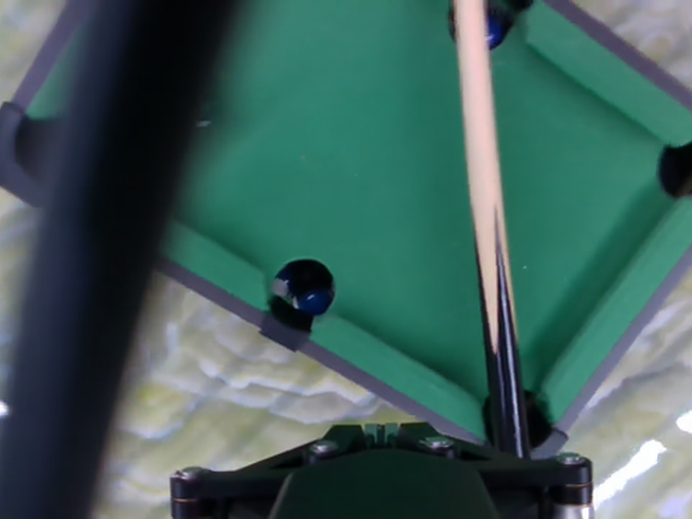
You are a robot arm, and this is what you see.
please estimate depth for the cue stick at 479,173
Approximately 333 mm

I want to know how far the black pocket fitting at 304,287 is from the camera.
Approximately 392 mm

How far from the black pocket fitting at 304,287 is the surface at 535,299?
Approximately 137 mm

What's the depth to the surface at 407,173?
Approximately 362 mm

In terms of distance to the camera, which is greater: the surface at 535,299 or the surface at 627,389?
The surface at 627,389

